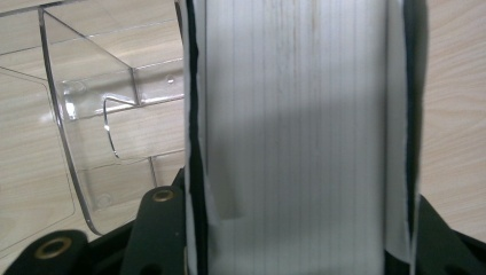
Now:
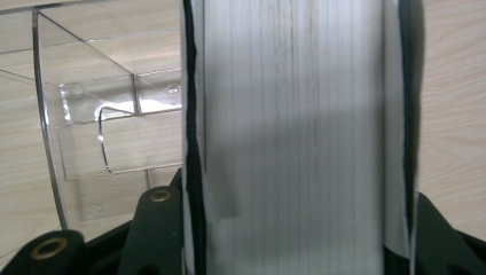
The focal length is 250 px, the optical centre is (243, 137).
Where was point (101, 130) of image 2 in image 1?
[106, 120]
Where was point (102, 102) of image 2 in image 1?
[104, 96]
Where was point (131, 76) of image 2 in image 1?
[129, 69]
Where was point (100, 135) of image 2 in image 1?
[106, 125]
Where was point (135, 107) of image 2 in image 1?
[135, 98]
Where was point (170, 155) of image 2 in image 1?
[169, 141]
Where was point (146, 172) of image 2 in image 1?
[149, 159]
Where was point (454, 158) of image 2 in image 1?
[438, 132]
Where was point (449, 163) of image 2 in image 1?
[434, 137]
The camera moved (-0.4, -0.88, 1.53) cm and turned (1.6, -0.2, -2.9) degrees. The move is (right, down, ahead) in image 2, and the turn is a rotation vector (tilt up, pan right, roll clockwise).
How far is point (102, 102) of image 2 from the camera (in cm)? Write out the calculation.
In image 1: (104, 96)
Lens distortion: small
Without the rotation = (104, 96) rotated by (-1.6, 0.2, 2.9) degrees = (108, 96)
Parallax in x = 108 - 102 = 6 px, too small to triangulate
Depth ~ 24.7 cm
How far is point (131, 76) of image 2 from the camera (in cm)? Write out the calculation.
In image 1: (129, 69)
Lens distortion: small
Without the rotation = (129, 69) rotated by (-1.6, 0.2, 2.9) degrees = (134, 71)
Parallax in y = 71 - 76 = -5 px, too small to triangulate
Depth ~ 24.9 cm
